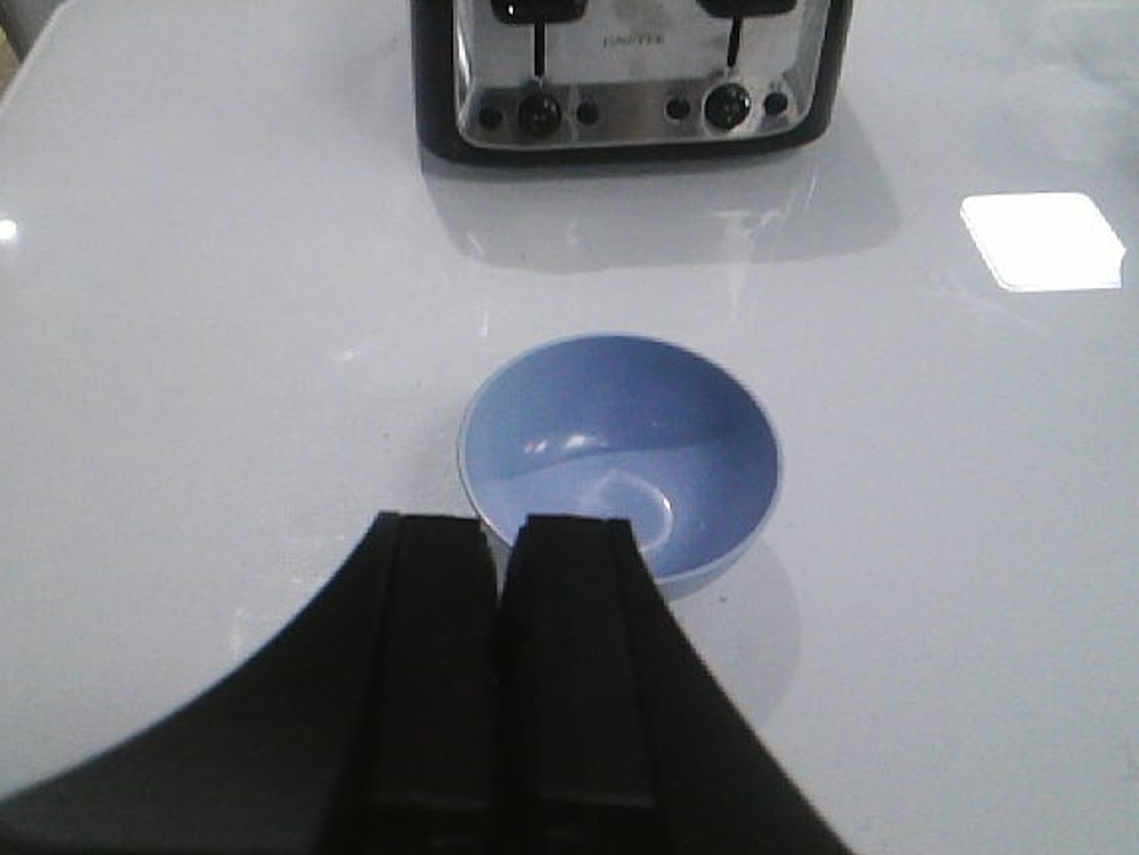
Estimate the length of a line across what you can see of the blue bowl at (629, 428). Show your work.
True span ≈ 13.3 cm
Edge pixels: (468, 410), (775, 495)
Apparent span = √((775 − 468)² + (495 − 410)²) = 319 px
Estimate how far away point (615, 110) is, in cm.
59.3
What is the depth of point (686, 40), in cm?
57.0
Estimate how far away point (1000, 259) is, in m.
0.56
